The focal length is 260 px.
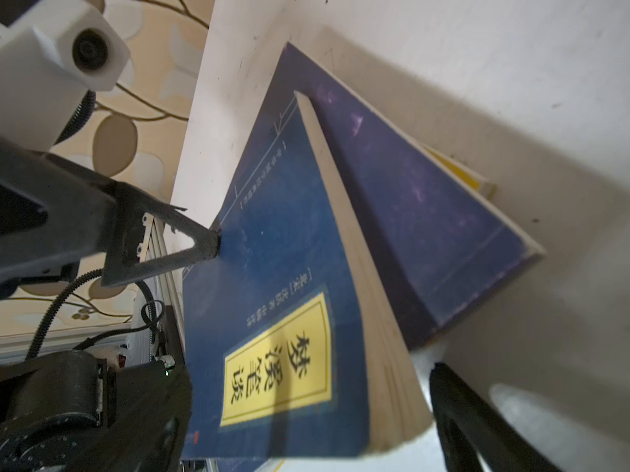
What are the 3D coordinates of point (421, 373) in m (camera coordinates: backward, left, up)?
(-0.109, -0.042, -0.051)

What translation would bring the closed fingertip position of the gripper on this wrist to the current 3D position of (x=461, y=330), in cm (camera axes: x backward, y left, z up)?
(-0.2, -5.6, 1.7)

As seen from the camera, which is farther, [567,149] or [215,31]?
[215,31]

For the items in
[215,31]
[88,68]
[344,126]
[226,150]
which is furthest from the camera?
[215,31]

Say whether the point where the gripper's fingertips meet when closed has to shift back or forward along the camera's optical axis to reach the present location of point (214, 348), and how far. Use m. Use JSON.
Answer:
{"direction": "forward", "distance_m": 0.056}

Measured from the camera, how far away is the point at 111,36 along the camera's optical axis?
127mm

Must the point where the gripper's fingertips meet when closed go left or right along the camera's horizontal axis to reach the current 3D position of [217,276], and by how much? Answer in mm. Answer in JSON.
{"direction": "left", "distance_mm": 60}

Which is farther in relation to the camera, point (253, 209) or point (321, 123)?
point (253, 209)

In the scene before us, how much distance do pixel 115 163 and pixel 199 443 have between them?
46.0 cm

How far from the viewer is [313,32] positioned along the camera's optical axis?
167 millimetres

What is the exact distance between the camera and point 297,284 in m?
0.10

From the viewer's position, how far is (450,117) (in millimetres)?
102

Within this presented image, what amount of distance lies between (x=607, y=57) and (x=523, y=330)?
74 mm

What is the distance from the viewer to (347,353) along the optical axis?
0.07 m

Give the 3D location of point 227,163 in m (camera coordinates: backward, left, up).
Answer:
(-0.256, 0.086, 0.067)

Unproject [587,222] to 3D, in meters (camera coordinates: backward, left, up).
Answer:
(-0.076, -0.075, 0.003)

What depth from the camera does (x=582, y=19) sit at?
76 millimetres

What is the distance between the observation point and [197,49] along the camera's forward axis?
41.6cm

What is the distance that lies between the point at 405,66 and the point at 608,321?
107 mm

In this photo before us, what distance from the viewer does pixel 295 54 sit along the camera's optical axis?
0.443ft

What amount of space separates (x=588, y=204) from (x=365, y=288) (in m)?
0.06

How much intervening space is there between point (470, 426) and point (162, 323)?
40.3 centimetres

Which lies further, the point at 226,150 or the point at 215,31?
the point at 215,31

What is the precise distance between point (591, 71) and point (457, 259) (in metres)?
0.06

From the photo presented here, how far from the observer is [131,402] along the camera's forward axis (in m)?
0.27

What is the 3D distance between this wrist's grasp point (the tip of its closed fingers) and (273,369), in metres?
0.01

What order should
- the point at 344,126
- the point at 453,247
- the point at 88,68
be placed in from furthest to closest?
1. the point at 88,68
2. the point at 344,126
3. the point at 453,247
